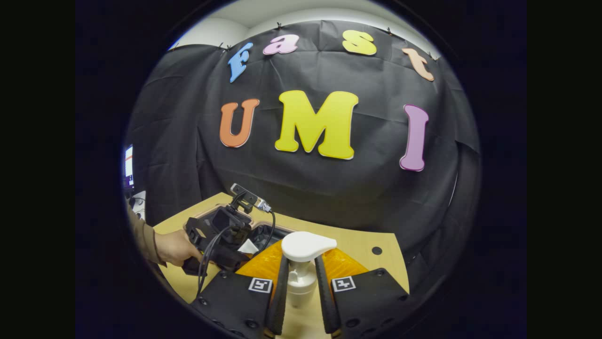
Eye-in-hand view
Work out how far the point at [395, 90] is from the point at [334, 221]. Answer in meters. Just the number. 0.778
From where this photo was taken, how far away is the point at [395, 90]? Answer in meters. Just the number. 0.461
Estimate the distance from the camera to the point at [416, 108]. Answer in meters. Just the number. 0.450
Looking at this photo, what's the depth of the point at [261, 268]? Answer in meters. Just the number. 0.087
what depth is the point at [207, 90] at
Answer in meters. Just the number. 0.761
